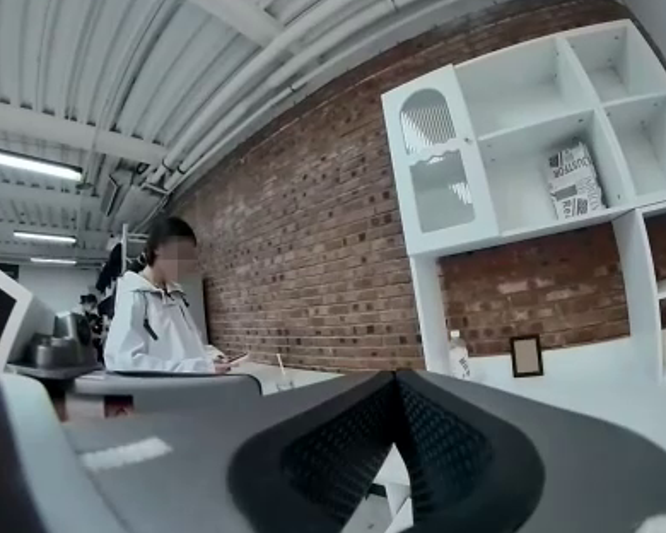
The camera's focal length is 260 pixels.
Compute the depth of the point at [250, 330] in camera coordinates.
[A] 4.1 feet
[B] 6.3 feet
B
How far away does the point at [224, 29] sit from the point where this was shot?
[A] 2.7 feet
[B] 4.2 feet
B
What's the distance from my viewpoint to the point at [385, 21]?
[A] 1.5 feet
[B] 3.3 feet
B
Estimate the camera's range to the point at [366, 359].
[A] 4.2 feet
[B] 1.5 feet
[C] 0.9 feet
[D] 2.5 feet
A
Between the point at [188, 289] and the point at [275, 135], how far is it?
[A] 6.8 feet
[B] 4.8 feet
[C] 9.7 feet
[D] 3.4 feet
B
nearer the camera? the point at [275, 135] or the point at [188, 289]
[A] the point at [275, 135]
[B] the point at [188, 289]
A
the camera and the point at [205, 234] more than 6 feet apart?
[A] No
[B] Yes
B
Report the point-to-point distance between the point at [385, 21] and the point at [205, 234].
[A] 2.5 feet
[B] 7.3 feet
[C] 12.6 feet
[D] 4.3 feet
B
